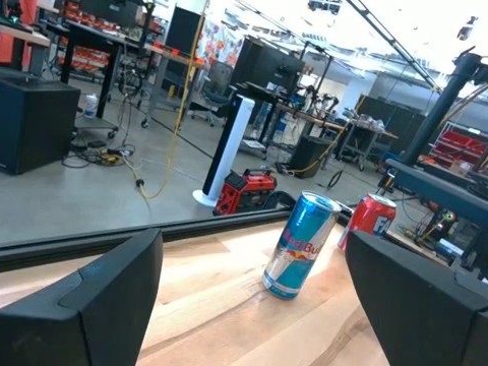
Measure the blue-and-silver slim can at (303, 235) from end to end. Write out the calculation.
Actual size ≈ 13.9 cm
Opposite edges: (274, 295), (323, 197)
Size in pixels = √((323 − 274)² + (295 − 197)²) = 110 px
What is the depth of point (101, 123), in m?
3.170
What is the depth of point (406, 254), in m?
0.084
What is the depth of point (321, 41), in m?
4.959
